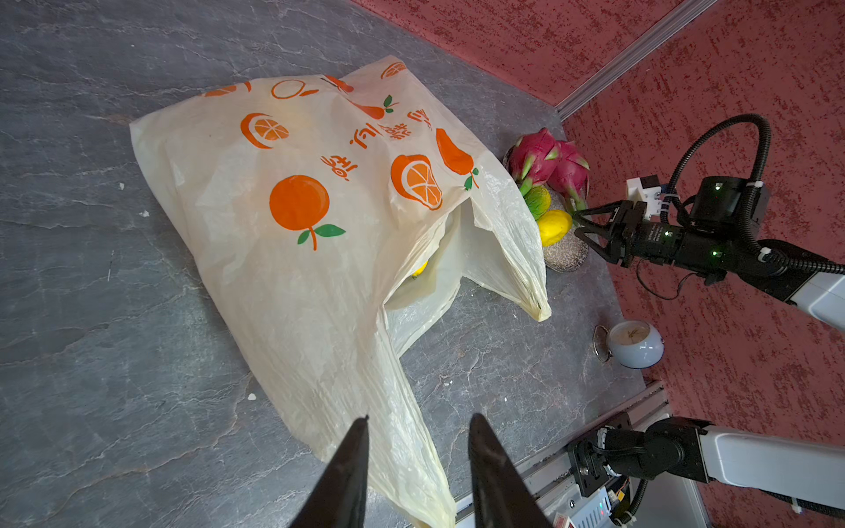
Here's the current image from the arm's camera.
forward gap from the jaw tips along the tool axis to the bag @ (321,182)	17 centimeters.
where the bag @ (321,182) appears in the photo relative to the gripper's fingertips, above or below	Above.
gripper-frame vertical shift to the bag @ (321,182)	Up by 4 centimeters.
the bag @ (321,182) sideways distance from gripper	Left by 8 centimeters.
